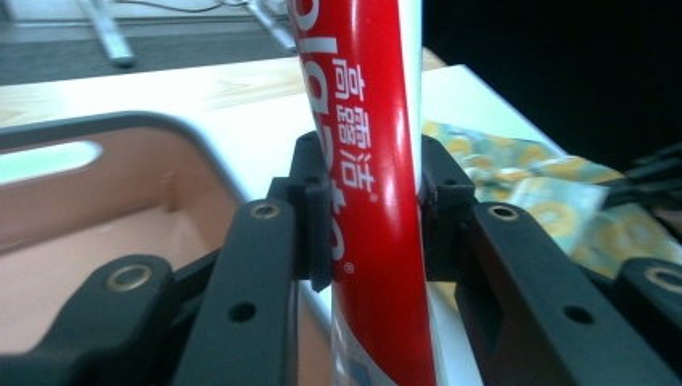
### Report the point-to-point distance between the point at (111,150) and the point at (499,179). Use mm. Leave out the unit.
392

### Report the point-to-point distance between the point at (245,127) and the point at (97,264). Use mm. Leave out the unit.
191

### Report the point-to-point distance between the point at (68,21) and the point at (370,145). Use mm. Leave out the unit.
1715

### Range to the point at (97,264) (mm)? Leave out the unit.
231

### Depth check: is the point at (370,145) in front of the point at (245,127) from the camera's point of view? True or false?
true

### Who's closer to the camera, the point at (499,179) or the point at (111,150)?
point at (111,150)

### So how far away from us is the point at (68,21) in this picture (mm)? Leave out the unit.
1298

